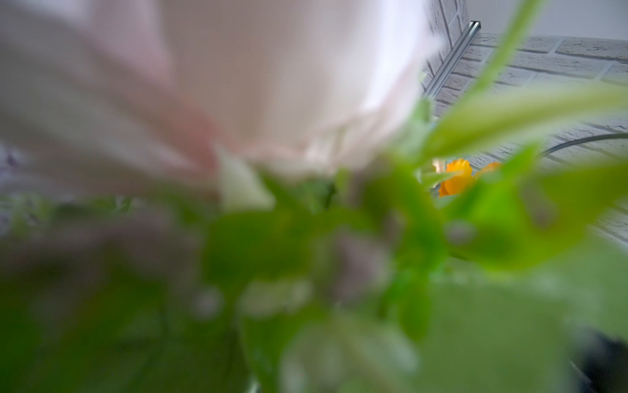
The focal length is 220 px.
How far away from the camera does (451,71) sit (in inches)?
31.10

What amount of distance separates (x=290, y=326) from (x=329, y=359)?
0.79 inches

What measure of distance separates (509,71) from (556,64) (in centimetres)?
9.7

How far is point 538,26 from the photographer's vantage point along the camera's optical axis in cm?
65.1

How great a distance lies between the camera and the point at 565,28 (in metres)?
0.613

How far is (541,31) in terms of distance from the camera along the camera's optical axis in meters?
0.647

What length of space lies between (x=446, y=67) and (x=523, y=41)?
197mm

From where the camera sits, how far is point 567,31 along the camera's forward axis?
609 mm

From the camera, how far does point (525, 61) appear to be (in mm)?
656

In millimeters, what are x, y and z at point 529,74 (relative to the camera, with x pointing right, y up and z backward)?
(648, 358, -647)

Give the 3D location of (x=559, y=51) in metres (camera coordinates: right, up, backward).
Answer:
(0.696, 0.398, -0.614)

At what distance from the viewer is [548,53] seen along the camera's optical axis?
2.054 ft

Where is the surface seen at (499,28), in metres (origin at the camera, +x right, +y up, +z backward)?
(0.617, 0.530, -0.710)

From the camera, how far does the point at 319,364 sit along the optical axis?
0.069m

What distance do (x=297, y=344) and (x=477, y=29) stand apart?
1072 millimetres

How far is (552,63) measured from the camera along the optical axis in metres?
0.616
